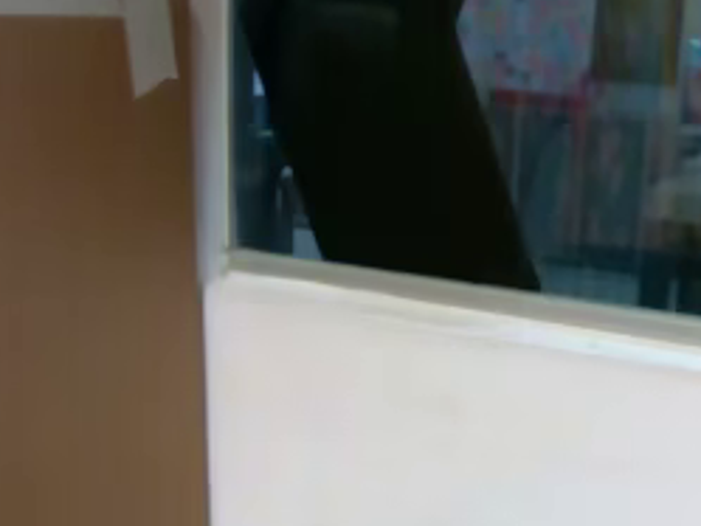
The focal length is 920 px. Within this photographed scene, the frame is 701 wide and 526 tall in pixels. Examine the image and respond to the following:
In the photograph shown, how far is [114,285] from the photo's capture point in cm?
75.2

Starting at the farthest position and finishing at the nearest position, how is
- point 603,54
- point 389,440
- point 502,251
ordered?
point 389,440 → point 502,251 → point 603,54

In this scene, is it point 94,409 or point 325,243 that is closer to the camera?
point 94,409

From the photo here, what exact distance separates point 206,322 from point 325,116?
0.215m

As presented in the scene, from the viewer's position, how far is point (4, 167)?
657 mm

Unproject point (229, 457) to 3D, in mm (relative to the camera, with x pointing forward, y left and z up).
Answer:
(881, 106, -179)

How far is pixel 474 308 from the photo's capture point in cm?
74.7

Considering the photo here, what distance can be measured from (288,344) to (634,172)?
1.105 ft

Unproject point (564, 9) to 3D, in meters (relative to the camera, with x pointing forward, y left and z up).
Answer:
(0.670, -0.160, 0.190)

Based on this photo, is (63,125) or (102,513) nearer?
(63,125)

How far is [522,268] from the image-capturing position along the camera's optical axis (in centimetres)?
73.0

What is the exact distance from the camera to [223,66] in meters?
0.807

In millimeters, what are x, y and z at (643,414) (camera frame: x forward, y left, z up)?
(677, -225, -118)

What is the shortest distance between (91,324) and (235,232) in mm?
161

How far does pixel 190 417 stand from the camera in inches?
33.47

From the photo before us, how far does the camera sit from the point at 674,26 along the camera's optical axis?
63.2 centimetres

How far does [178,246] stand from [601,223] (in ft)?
1.152

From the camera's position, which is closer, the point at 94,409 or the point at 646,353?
the point at 646,353

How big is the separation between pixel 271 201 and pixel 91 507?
286mm

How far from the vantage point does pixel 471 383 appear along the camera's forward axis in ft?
2.446

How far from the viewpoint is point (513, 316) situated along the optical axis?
0.729 m

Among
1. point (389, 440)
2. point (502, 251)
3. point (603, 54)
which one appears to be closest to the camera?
point (603, 54)

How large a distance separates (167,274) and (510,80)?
325mm
